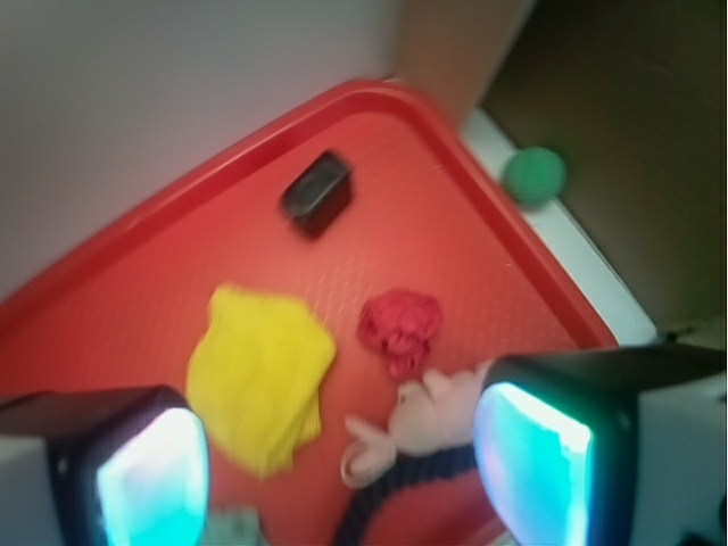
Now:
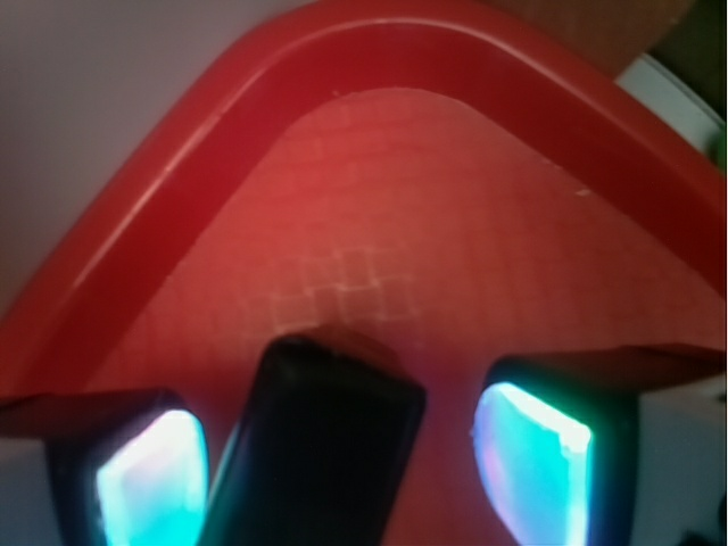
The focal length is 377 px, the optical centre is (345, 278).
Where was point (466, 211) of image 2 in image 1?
[393, 161]
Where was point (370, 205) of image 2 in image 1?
[361, 149]
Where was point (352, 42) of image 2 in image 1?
[372, 95]
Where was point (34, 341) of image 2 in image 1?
[245, 150]
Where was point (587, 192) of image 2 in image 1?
[439, 168]
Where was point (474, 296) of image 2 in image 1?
[385, 188]
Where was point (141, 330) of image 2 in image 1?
[273, 164]
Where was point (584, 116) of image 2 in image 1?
[438, 139]
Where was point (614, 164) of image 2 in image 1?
[446, 158]
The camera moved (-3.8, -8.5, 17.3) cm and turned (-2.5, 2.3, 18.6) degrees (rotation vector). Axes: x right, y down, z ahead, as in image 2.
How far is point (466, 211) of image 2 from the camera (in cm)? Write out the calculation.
Same point in image 1: (393, 161)
Lens distortion: small
With the camera's turn undone = (393, 161) rotated by (2.5, -2.3, -18.6) degrees = (336, 136)
Parallax in x = 336 - 466 = -130 px
Pixels from centre = 336 - 345 = -9 px
Depth = (focal length × move right - pixels from centre × move ahead) / parallax = (377 × (-3.8) - (-9) × 17.3) / (-130) = (-1432.6 - (-155.7)) / (-130) = -1276.9 / (-130) = 9.8 cm
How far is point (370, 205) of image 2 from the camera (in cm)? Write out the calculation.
Same point in image 1: (361, 149)
Lens distortion: small
With the camera's turn undone = (361, 149) rotated by (2.5, -2.3, -18.6) degrees = (301, 135)
Parallax in y = 135 - 205 = -70 px
Pixels from centre = 135 - 278 = -143 px
Depth = (focal length × move down - pixels from centre × move ahead) / parallax = (377 × (-8.5) - (-143) × 17.3) / (-70) = (-3204.5 - (-2473.9)) / (-70) = -730.6 / (-70) = 10.4 cm
